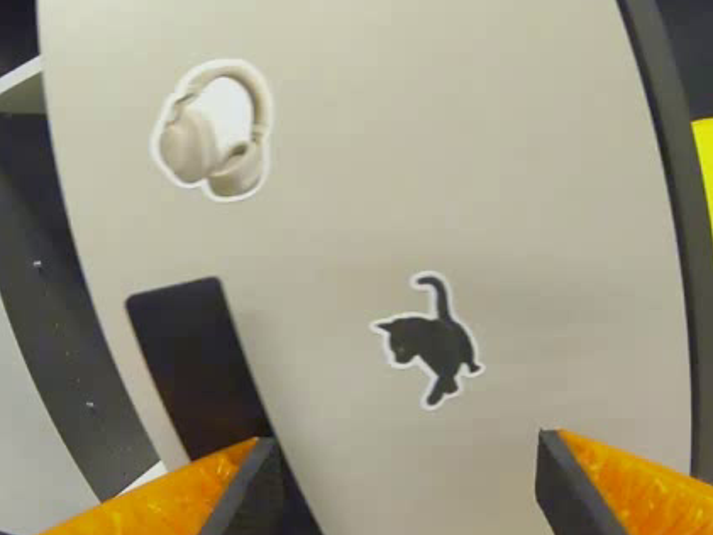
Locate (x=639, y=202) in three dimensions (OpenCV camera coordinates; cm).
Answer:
(12.6, -3.0, 21.7)

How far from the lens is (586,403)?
0.759ft

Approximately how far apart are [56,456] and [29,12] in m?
0.484

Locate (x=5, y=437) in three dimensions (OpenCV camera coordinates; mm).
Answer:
(-281, 165, 348)

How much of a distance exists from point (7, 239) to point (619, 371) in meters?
0.467

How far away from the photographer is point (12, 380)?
1.229ft

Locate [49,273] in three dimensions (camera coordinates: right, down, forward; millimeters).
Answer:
(-286, 15, 449)

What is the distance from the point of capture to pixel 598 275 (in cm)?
22.1

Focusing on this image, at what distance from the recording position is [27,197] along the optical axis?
1.420ft

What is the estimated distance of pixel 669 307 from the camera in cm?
22.9

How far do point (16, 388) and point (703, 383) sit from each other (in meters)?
0.484

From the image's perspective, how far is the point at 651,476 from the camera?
10.6cm

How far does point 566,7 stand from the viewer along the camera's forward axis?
0.647 ft

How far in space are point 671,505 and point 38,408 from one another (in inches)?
18.12

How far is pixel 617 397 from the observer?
0.766 ft

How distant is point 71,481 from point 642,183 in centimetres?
49.9

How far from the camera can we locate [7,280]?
1.297 feet
